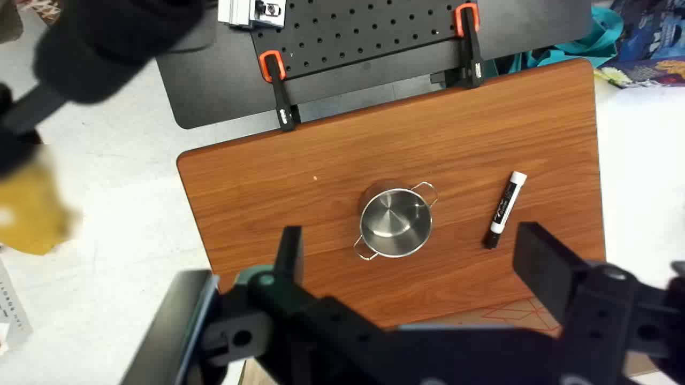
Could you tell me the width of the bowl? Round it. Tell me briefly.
Somewhere near 4 inches.
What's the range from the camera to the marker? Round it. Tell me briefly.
It's 23 inches away.
